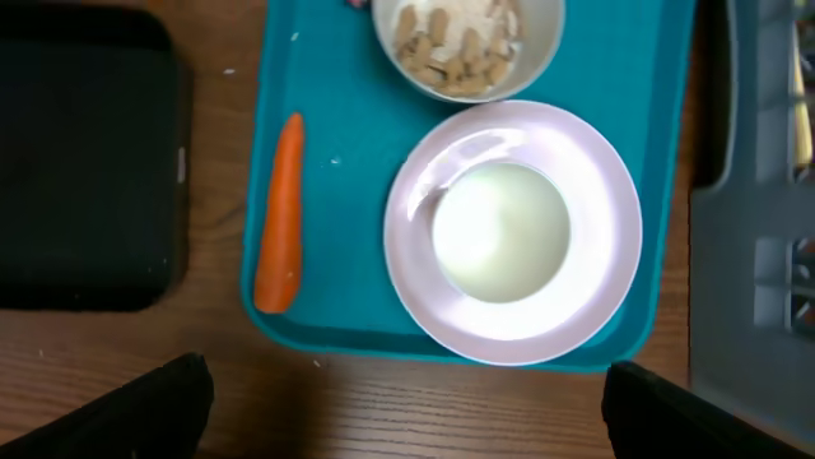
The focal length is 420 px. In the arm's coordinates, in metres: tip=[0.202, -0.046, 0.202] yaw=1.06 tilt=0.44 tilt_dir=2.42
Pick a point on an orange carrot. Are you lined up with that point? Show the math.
Orange carrot: at (275, 278)
Spot straight below the gripper: (378, 269)
Offset right in the picture ≈ -0.069 m
Offset up in the picture ≈ -0.004 m
Picture right, in the arm's axes = (cos(yaw), sin(yaw)) = (cos(1.06), sin(1.06)) = (0.489, 0.872)
Picture up, in the arm's axes = (-sin(yaw), cos(yaw)) = (-0.872, 0.489)
Move = offset right × picture right + offset up × picture up = -0.069 × (0.489, 0.872) + (-0.004) × (-0.872, 0.489) = (-0.030, -0.062) m
Goal = tip + move = (0.202, -0.046) + (-0.030, -0.062) = (0.172, -0.108) m
Length of the move = √((-0.030)² + (-0.062)²) = 0.069 m
Lined up (within 0.02 m)? 0.069 ≥ 0.02, so no
